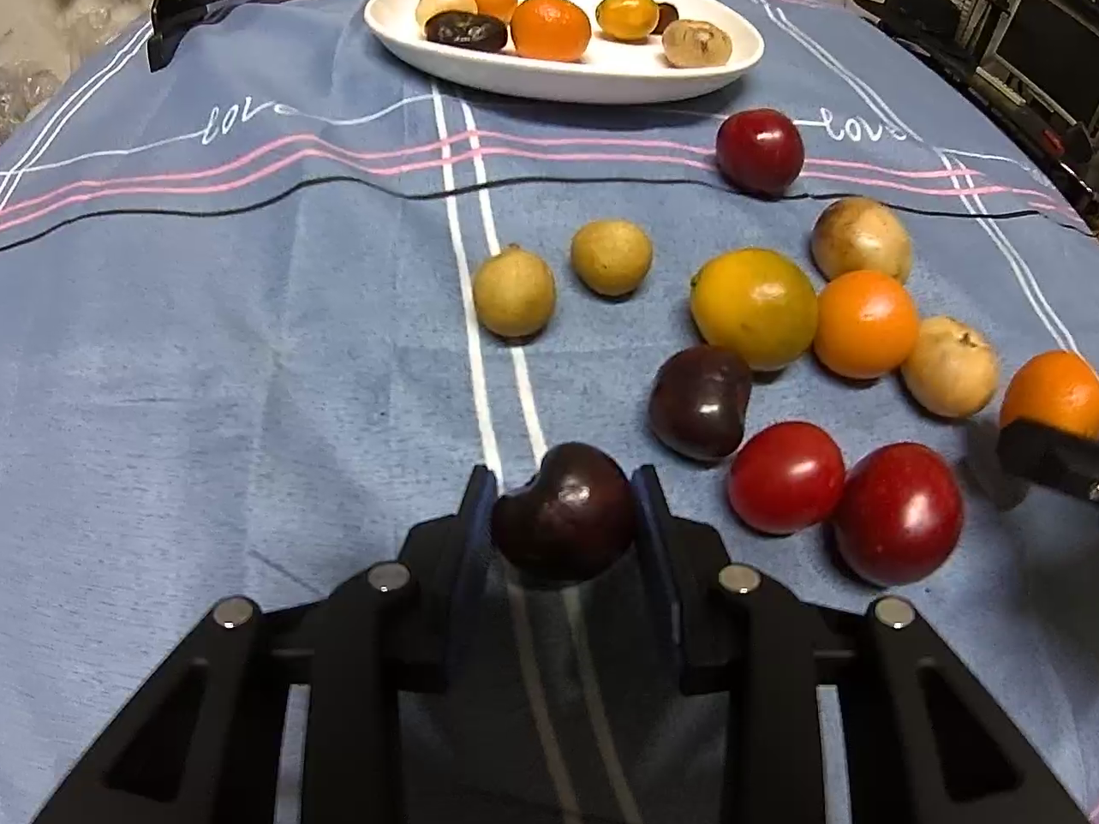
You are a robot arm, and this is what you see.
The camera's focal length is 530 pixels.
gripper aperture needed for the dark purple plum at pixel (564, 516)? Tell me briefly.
Just about 0.032 meters.
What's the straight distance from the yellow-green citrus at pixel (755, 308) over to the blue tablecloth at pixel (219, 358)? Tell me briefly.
0.168 meters or so.
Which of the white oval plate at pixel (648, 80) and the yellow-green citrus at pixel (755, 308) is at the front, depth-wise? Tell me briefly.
The yellow-green citrus sits closer.
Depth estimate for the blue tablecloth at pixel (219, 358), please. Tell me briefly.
0.144 meters.
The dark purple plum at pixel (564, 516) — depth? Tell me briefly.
0.106 meters.
